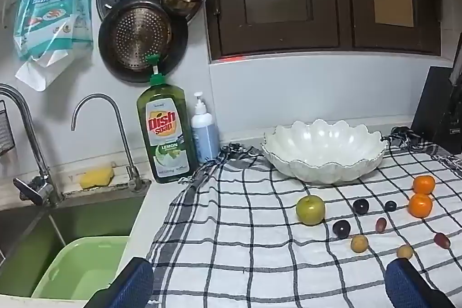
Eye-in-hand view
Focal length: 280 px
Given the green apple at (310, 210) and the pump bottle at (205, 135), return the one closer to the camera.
The green apple
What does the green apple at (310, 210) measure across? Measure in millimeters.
49 millimeters
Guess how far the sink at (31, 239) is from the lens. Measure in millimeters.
505 millimeters
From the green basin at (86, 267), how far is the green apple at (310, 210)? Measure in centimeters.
63.6 centimeters
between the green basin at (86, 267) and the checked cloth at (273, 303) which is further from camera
The green basin
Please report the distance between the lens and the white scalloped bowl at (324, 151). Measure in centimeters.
69.4 centimeters
